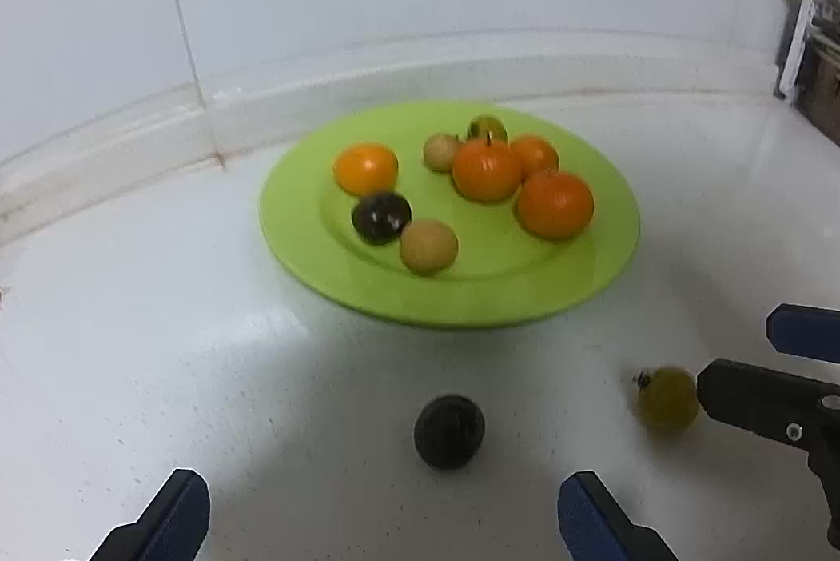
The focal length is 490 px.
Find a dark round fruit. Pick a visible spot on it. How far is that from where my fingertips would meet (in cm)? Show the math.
Where the fingertips would meet: at (382, 471), depth ≈ 13.1 cm
Dark round fruit: at (449, 426), depth ≈ 16.8 cm
Ahead = object depth - fingertip depth = 16.8 - 13.1 = 3.7 cm
Right of the fingertips ≈ 2.3 cm
Down from the fingertips ≈ -0.6 cm
Total distance = sqrt(ahead^2 + right^2 + down^2) = sqrt(3.7^2 + 2.3^2 + (-0.6)^2) = 4.4 cm
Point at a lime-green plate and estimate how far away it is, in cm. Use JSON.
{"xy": [507, 274], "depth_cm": 23.2}
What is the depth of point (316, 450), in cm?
18.9
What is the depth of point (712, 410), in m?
0.119
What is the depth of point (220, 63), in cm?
29.8
